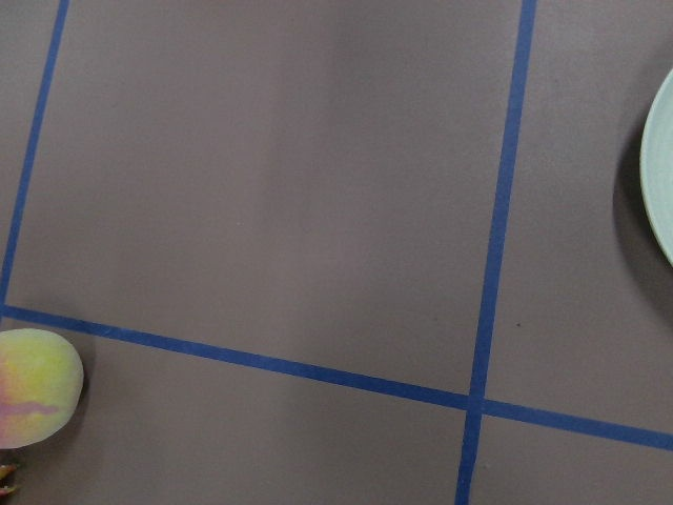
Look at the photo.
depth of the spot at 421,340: 33.8 cm
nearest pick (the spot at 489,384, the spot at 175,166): the spot at 489,384
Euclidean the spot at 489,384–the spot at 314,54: 27.7 cm
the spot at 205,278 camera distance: 37.6 cm
